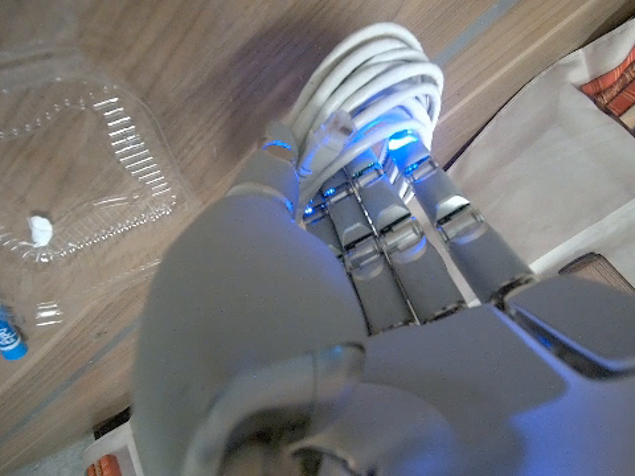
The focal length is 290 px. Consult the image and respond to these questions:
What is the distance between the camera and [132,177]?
0.213 metres

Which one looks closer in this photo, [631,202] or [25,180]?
[25,180]

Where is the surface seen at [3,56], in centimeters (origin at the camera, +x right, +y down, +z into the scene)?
(-13.7, -7.2, 13.4)

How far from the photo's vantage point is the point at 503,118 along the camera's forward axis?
1.352ft

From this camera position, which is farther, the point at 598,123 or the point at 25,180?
the point at 598,123

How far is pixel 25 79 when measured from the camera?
0.143 m

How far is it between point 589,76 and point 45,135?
56.1 centimetres

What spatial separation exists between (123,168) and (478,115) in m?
0.414

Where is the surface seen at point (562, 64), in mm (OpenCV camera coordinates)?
(316, -205, 383)

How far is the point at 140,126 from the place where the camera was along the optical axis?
0.187 m

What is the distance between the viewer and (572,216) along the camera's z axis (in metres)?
0.372

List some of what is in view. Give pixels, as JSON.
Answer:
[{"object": "cable", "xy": [368, 79]}]

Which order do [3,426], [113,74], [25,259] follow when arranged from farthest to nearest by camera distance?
[3,426], [25,259], [113,74]

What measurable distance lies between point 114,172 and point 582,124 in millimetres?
499

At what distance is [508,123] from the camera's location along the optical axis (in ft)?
1.342

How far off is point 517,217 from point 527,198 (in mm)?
25

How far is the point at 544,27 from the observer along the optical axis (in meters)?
0.311

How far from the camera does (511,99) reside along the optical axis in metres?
0.404
